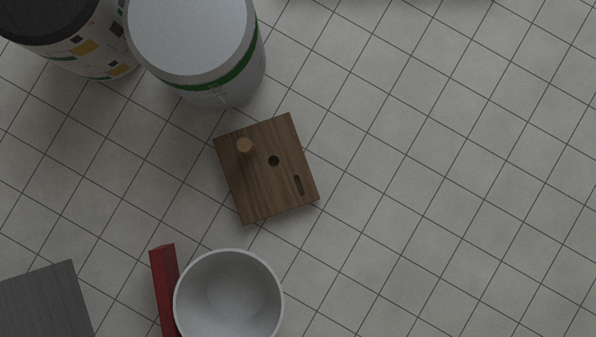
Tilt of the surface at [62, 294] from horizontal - 90°
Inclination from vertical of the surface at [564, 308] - 90°
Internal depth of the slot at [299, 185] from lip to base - 0.4 centimeters
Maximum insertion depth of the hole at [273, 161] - 0.8 centimeters
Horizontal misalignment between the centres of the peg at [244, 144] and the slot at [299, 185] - 4.5 centimeters
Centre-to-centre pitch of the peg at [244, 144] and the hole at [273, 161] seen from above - 1.9 centimeters
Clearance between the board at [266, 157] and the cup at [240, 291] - 2.0 centimeters
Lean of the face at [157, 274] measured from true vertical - 89°
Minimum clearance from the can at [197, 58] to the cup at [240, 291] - 9.8 centimeters
